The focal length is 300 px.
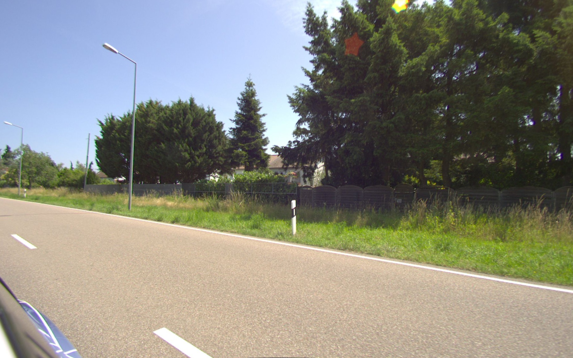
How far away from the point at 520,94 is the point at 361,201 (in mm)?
9479

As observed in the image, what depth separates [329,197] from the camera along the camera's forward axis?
19885 mm

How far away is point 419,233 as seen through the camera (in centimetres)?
861

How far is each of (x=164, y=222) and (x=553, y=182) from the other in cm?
1645

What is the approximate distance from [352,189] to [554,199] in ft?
31.7

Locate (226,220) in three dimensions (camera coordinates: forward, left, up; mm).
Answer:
(12073, 2239, -1664)

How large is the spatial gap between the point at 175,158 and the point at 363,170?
64.7 feet

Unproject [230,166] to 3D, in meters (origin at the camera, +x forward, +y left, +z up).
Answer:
(31.39, 5.41, 1.13)

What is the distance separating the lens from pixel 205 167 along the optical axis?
3078 cm

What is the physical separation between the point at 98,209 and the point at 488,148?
24.1 meters

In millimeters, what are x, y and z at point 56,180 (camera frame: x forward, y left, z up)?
(68428, 51771, -531)

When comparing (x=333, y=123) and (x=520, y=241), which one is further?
(x=333, y=123)

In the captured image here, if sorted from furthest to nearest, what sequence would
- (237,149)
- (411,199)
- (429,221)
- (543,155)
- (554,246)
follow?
(237,149), (411,199), (543,155), (429,221), (554,246)

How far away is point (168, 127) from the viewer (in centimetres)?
2999

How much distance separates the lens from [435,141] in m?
12.7

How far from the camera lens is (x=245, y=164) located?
2900cm

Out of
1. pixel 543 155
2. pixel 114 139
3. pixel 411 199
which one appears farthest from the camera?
pixel 114 139

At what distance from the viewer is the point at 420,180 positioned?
56.1 ft

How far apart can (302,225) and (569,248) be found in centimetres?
698

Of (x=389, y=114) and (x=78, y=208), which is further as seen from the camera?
(x=78, y=208)

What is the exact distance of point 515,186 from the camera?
13.8 metres

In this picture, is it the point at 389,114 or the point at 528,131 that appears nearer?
the point at 528,131

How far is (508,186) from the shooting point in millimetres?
13675
